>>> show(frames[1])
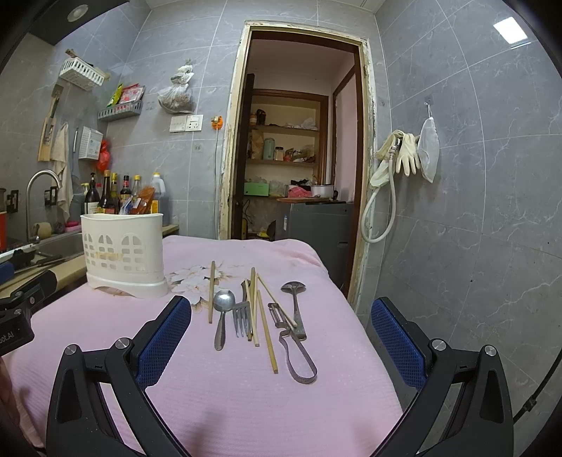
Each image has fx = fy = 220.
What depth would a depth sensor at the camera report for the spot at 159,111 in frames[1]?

Depth: 33.8 inches.

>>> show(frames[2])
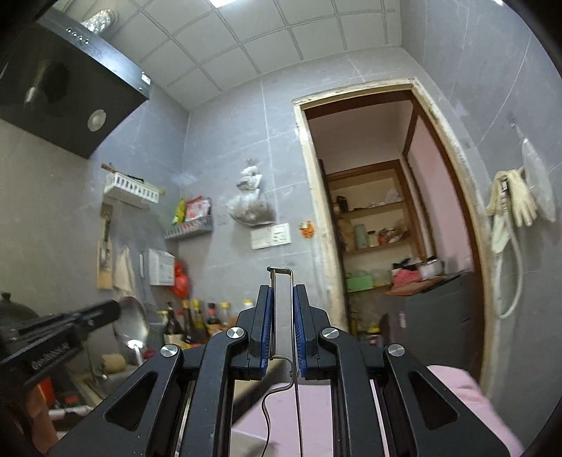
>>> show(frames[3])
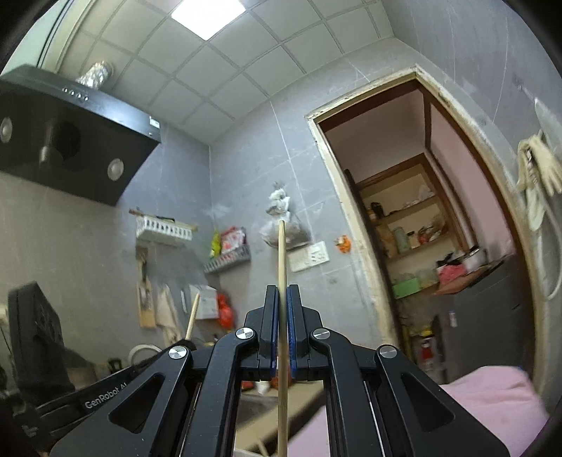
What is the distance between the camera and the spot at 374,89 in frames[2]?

Around 35.3 inches.

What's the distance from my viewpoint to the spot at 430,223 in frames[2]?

Looks like 61.6 inches.

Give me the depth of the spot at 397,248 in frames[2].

It's about 75.0 inches away.

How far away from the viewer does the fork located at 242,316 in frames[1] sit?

About 11.1 inches from the camera.

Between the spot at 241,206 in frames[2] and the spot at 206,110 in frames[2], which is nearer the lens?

The spot at 241,206 in frames[2] is closest.

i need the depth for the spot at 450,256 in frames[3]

Approximately 58.4 inches.

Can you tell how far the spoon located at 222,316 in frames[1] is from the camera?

Around 11.0 inches.

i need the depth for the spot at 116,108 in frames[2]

It's roughly 17.1 inches from the lens.

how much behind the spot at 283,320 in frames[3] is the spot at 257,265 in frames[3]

by 36.4 inches

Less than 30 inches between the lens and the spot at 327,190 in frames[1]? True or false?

False.

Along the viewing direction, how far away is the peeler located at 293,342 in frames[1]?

9.2 inches.

